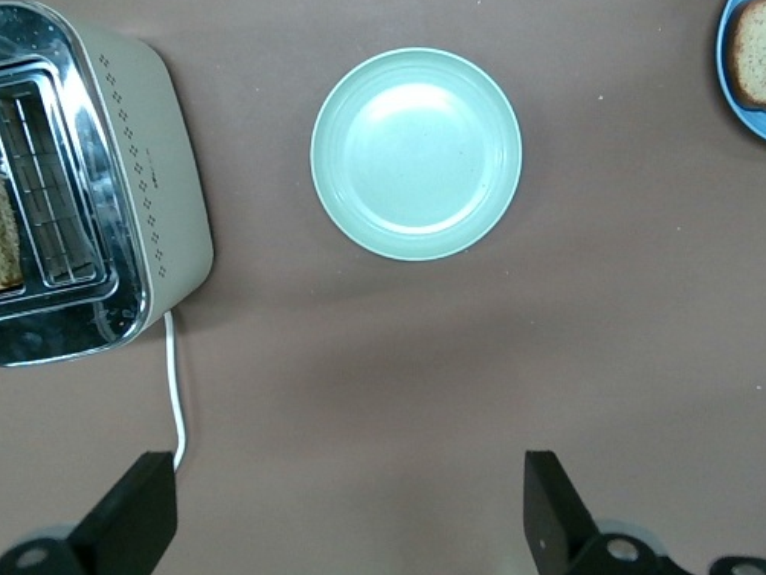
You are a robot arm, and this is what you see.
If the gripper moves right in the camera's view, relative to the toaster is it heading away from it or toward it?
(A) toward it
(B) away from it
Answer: B
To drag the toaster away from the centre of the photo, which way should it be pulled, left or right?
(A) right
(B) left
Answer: B
